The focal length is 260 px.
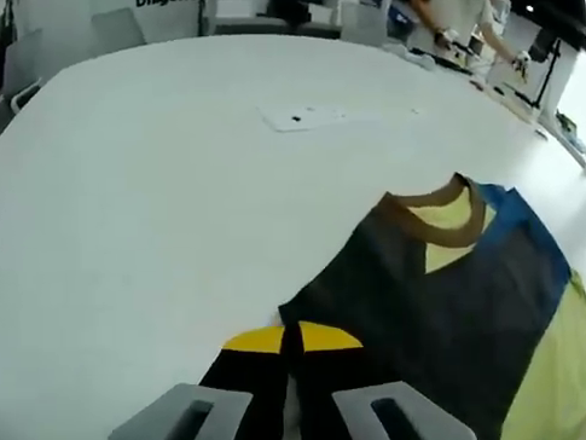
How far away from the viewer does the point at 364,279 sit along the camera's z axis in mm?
147

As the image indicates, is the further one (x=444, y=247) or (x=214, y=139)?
(x=214, y=139)

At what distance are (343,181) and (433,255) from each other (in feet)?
0.311

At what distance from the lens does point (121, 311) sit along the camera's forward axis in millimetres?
114

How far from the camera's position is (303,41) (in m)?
0.638

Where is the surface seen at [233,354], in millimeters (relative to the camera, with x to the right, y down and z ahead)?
(-21, 49, 82)

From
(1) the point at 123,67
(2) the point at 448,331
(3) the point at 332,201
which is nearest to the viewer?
(2) the point at 448,331

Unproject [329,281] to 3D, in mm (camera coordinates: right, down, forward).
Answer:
(21, 36, 145)

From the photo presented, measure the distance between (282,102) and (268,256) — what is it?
22.4 centimetres

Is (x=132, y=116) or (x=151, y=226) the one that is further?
(x=132, y=116)

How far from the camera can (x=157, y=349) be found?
106 mm

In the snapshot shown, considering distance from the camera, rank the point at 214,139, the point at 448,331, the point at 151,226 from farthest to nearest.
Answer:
1. the point at 214,139
2. the point at 151,226
3. the point at 448,331

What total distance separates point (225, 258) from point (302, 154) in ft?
0.411

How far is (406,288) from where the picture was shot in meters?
0.146

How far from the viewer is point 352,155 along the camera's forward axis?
9.47 inches

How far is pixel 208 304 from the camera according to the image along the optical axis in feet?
0.423

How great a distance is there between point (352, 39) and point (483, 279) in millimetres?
2118

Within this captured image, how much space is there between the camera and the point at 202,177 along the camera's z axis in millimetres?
191

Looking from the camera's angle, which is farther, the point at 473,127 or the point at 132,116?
the point at 473,127

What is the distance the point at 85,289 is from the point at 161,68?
1.389 ft

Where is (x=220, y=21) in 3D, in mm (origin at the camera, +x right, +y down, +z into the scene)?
(-488, -1325, 1285)

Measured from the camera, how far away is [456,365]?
11.2cm

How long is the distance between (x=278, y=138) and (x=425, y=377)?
0.756 ft
